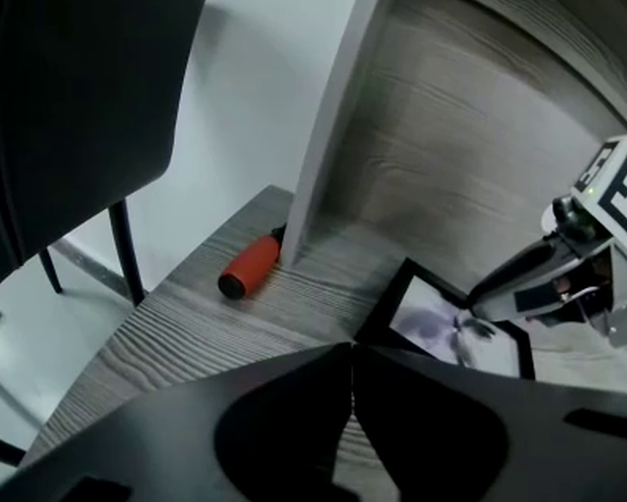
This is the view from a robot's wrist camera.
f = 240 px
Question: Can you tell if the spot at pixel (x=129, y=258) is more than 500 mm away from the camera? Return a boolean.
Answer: False

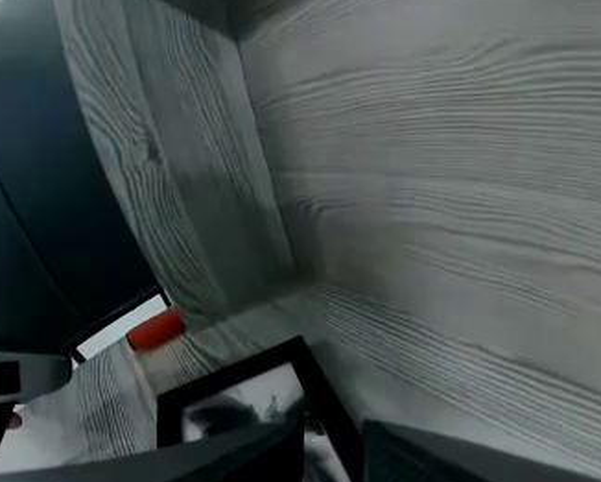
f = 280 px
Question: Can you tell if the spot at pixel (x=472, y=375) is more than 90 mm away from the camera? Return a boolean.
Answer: True

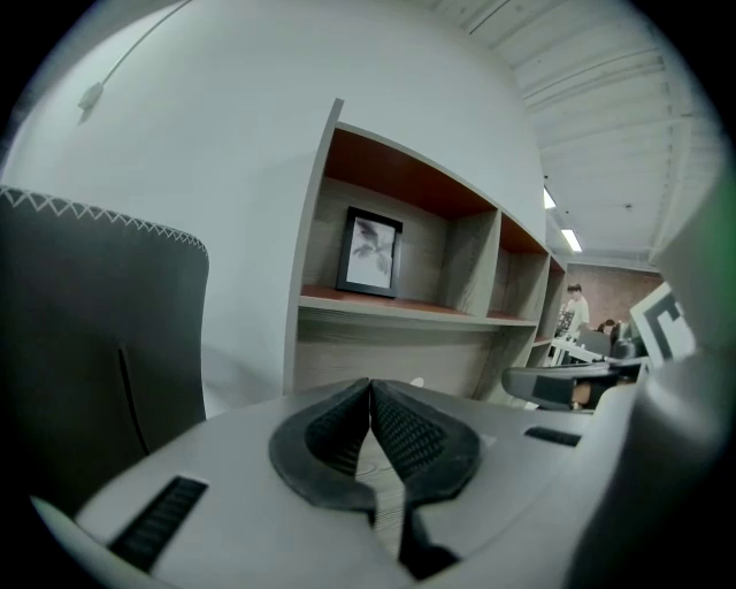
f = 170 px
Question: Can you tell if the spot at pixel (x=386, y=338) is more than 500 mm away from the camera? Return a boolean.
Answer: False

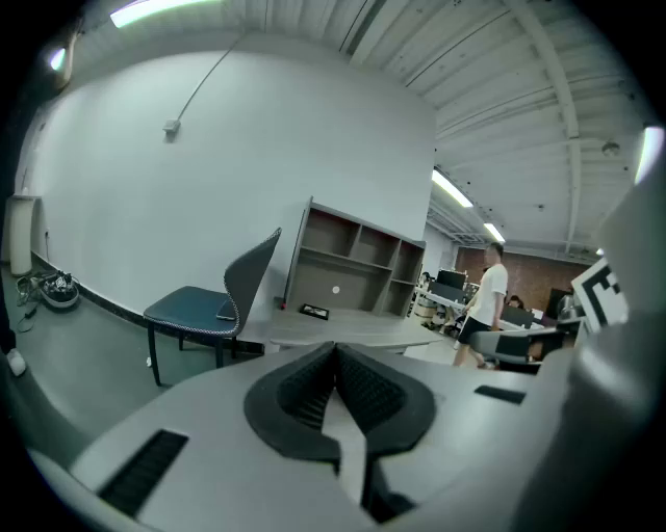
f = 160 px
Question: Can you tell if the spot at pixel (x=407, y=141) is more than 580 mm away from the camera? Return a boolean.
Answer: True

